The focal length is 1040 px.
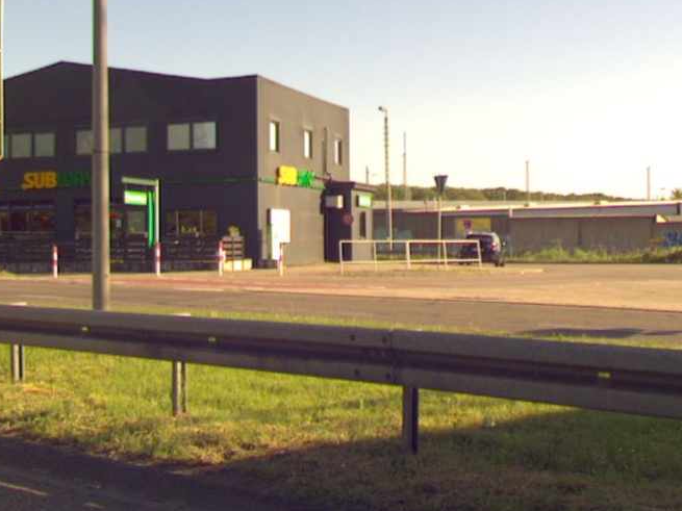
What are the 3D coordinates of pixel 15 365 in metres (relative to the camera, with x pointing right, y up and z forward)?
(-3.17, -1.03, 10.07)

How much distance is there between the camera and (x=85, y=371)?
9.92 meters

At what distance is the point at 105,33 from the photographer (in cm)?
1141

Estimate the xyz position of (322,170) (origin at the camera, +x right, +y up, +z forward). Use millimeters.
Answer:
(-868, 3716, 46360)

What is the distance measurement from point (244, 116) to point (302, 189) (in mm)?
5206

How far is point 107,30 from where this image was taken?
11.5 metres

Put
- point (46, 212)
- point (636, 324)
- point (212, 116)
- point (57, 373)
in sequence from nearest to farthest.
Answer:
point (57, 373) < point (636, 324) < point (212, 116) < point (46, 212)

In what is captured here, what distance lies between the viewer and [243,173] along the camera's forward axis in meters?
40.3

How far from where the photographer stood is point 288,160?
43.2 metres

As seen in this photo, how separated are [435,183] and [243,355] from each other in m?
30.3

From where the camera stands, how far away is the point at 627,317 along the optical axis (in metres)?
17.3

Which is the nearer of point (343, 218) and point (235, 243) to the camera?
point (235, 243)

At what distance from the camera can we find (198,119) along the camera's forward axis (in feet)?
134

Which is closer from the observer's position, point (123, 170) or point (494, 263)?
point (123, 170)

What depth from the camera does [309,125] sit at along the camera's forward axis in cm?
4531

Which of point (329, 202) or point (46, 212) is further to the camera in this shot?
point (329, 202)

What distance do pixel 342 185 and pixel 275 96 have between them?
681 cm

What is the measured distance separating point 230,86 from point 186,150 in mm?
3129

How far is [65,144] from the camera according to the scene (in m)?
43.2

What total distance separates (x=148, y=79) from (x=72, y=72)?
383 centimetres

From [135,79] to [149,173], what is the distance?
379 centimetres

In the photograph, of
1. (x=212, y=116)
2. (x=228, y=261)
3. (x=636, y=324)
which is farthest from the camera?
(x=212, y=116)

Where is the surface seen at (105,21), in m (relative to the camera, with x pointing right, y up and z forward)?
(-2.62, 2.54, 11.43)
